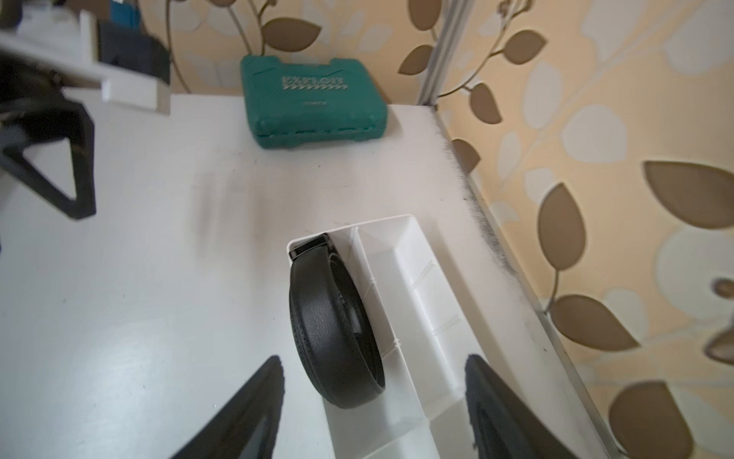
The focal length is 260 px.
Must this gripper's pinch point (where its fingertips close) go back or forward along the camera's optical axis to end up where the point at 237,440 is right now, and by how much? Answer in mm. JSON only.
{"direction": "back", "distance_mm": 28}

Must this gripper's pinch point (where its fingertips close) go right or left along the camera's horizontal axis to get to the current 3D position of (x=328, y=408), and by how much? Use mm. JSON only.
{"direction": "left", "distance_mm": 44}

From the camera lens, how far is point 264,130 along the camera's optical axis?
0.424 meters

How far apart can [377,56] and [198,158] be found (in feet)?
1.365

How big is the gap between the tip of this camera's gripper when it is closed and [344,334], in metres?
0.107

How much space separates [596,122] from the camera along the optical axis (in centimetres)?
32.9

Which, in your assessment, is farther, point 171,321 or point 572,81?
point 572,81

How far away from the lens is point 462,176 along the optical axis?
0.522 m

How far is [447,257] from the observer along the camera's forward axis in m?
0.409

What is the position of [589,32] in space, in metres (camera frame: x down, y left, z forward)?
(-0.236, -0.287, 0.334)

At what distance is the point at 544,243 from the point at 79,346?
0.586 meters

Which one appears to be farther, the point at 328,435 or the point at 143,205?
the point at 143,205

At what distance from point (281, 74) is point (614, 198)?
55.8cm

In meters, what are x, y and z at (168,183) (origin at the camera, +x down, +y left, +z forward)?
(-0.059, 0.295, 0.378)

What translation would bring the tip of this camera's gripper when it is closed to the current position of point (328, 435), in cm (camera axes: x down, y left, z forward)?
(14.6, 4.1, 16.5)

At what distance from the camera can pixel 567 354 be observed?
1.198 ft

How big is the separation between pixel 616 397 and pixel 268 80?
0.683 metres

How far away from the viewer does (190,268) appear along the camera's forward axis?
0.320 meters

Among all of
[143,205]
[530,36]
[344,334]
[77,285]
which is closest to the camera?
[344,334]

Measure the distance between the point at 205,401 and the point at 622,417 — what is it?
1.564ft

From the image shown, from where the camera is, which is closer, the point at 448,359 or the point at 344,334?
the point at 344,334

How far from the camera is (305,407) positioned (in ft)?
0.882

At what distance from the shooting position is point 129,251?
0.316 m

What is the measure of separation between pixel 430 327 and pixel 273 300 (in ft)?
0.672

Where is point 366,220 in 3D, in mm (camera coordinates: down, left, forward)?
(-9, 4, 415)

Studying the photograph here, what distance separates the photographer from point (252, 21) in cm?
47.0

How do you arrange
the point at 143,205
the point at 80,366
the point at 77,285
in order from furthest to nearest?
1. the point at 143,205
2. the point at 77,285
3. the point at 80,366
